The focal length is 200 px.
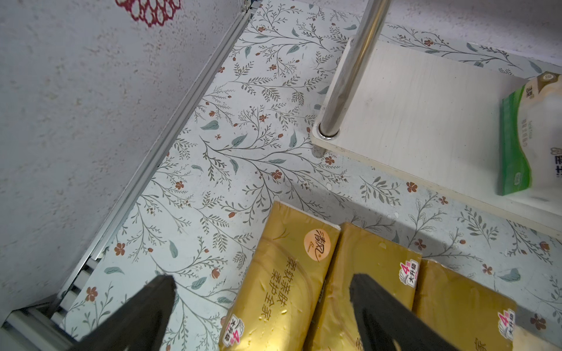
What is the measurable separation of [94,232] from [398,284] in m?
0.45

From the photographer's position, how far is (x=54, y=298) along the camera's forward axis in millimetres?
310

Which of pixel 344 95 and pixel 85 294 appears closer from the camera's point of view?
pixel 344 95

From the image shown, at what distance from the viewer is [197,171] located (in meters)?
0.33

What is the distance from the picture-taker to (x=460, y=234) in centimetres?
27.6

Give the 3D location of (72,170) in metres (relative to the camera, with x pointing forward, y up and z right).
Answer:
(0.279, 0.004, -0.276)

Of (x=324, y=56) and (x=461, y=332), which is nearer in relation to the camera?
(x=461, y=332)

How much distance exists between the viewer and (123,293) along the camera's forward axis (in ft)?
0.91

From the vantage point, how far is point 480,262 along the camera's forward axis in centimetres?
26.4

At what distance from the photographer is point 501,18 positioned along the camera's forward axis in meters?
0.36

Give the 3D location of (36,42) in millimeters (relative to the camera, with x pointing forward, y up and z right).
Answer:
(207, 131, -244)

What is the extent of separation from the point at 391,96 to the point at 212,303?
1.209 feet

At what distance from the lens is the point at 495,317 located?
18.5 cm

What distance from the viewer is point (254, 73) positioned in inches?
15.42

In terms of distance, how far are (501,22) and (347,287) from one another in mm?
538

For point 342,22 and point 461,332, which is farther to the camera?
point 342,22

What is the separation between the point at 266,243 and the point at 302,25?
0.43 meters
